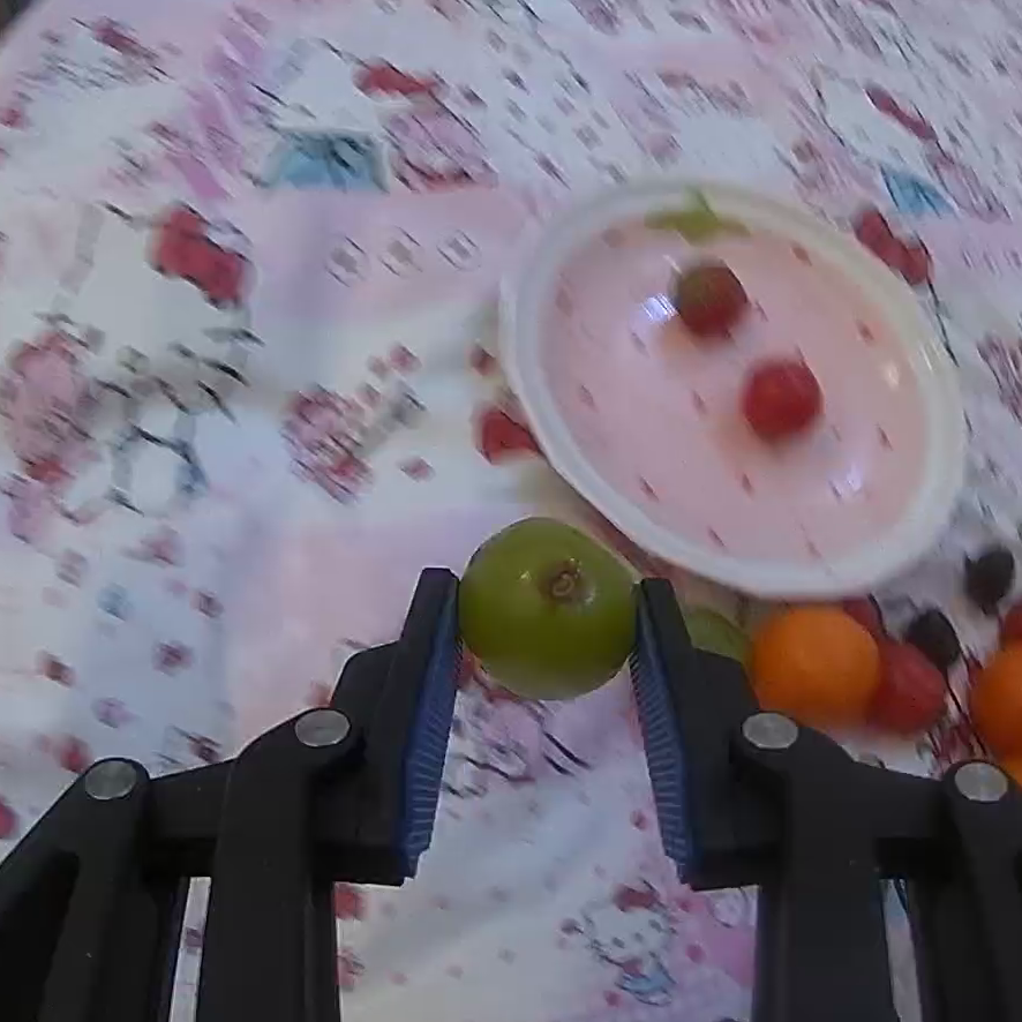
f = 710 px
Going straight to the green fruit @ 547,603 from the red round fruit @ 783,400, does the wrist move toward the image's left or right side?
Left

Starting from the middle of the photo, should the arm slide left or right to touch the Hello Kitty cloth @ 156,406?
Left

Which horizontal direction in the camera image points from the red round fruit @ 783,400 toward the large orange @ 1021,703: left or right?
Right

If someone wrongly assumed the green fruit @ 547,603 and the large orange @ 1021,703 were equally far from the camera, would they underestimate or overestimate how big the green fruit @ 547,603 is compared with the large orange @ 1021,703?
Overestimate

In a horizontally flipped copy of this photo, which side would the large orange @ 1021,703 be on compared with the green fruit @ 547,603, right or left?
Left

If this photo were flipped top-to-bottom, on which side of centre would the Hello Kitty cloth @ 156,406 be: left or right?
Left

